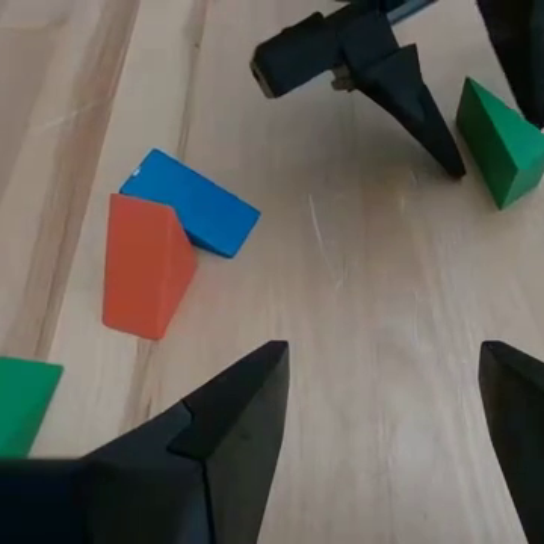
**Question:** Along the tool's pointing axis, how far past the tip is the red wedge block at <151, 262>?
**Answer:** 0.094 m

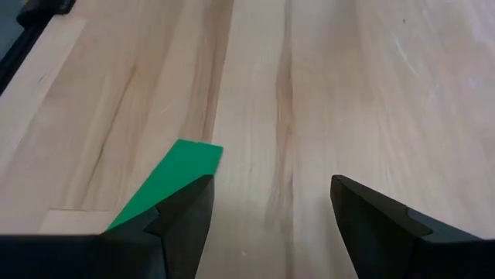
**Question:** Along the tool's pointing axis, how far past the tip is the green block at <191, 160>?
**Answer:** 0.031 m

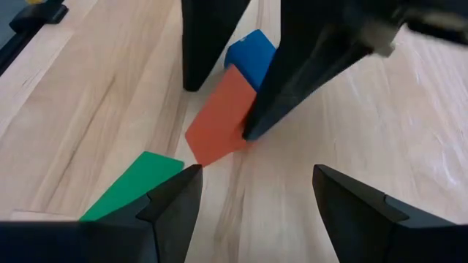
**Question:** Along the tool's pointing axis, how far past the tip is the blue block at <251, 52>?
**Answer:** 0.070 m

